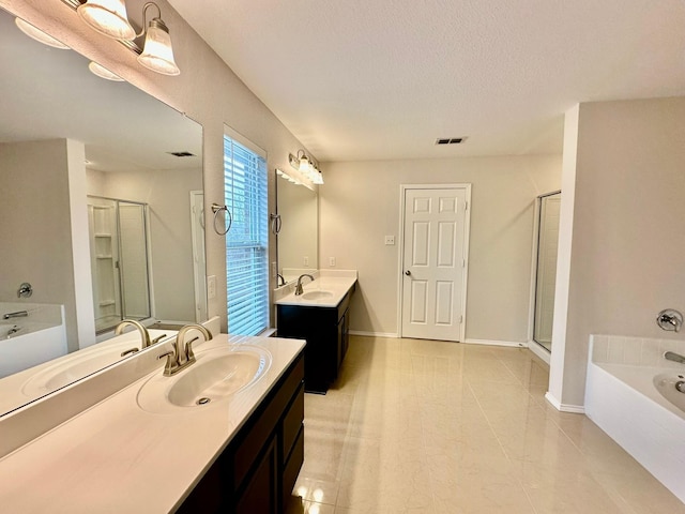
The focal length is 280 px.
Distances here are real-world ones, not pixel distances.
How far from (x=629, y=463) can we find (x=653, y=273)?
130cm

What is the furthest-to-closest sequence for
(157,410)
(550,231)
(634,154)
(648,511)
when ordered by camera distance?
(550,231) > (634,154) > (648,511) > (157,410)

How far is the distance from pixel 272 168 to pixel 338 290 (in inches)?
54.9

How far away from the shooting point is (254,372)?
1279 millimetres

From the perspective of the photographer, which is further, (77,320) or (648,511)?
(648,511)

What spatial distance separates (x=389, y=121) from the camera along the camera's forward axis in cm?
249

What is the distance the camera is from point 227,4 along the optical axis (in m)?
1.26

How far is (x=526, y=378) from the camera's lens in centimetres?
279

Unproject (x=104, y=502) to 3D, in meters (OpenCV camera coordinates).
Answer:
(-0.50, 0.51, 0.59)

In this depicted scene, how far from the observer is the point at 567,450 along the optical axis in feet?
6.05

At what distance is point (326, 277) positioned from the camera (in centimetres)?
388

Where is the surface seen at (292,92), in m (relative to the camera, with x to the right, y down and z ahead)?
(-0.35, -1.17, 2.01)

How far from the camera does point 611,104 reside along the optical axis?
207 cm

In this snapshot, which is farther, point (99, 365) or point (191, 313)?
point (191, 313)

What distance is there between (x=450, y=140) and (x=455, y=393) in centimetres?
250

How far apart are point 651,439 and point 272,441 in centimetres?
220

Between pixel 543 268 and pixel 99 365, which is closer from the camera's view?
pixel 99 365

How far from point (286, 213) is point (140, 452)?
86.2 inches

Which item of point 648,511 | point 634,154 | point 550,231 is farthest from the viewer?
point 550,231

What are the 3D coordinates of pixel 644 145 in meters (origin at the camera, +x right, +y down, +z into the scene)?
(2.20, -0.82, 2.05)

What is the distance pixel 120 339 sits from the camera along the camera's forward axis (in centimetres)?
109

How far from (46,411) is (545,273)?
4.12 meters

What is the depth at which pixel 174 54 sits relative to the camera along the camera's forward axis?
4.28ft
